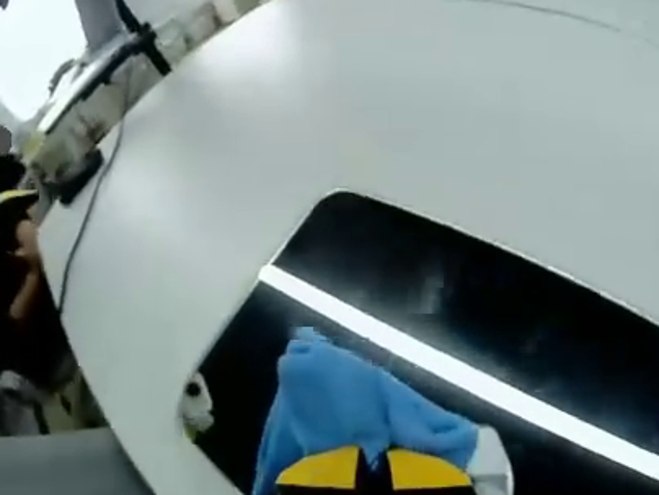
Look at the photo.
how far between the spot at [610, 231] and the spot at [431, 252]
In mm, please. It's about 100 millimetres.
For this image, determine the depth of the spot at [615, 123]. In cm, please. I'd say 17.0 centimetres.
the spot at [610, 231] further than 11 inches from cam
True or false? false
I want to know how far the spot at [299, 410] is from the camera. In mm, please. Estimated at 116 millimetres.
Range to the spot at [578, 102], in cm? Estimated at 19.1 centimetres.
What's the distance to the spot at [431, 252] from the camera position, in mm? It's about 158 millimetres away.
